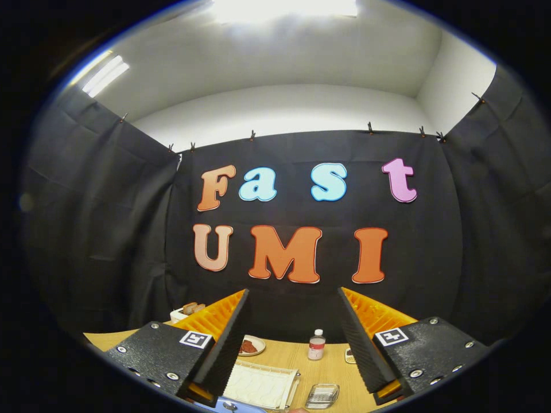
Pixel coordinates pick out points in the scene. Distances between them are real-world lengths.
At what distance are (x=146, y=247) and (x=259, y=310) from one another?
31.36 inches

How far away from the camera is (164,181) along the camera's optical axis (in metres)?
1.167

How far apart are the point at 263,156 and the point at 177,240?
0.797 meters

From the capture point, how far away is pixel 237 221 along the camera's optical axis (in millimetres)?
971

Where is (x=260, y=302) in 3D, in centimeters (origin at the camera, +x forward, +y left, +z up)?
(78.2, 8.0, -52.1)

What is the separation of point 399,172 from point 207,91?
2.355 meters

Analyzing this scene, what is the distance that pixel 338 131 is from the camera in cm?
101.8

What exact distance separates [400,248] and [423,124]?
157.9cm

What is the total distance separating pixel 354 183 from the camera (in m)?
0.865

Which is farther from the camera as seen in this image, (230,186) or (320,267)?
(230,186)

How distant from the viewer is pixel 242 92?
5.893 ft

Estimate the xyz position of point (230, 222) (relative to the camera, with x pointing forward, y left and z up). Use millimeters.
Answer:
(982, 242, -98)

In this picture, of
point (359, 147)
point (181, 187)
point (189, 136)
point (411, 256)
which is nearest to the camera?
point (411, 256)

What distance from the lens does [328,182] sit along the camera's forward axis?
90.7 cm

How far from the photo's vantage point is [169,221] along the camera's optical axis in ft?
3.704

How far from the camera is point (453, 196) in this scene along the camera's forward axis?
0.667 m

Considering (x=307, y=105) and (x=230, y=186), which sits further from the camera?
(x=307, y=105)

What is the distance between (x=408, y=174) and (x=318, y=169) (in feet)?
1.635

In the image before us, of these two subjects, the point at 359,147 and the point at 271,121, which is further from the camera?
the point at 271,121

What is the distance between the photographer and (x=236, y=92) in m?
1.834

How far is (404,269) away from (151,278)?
4.522 ft

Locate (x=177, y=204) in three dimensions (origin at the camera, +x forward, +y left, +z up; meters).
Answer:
(1.160, 0.674, 0.022)

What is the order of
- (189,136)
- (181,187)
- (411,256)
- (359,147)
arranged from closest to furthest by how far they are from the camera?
(411,256), (359,147), (181,187), (189,136)
